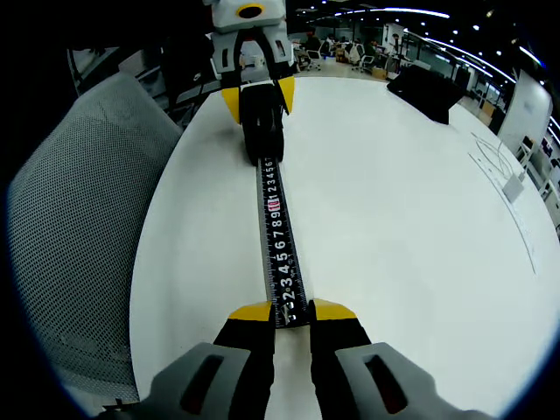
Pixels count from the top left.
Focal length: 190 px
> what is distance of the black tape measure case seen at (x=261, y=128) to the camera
17.6 centimetres
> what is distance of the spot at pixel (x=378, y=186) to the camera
18.4 centimetres
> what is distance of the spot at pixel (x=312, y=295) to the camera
12.7 centimetres
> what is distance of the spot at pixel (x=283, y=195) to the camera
17.2 centimetres
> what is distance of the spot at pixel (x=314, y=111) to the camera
29.9 centimetres
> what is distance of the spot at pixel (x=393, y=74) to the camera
292.7 centimetres
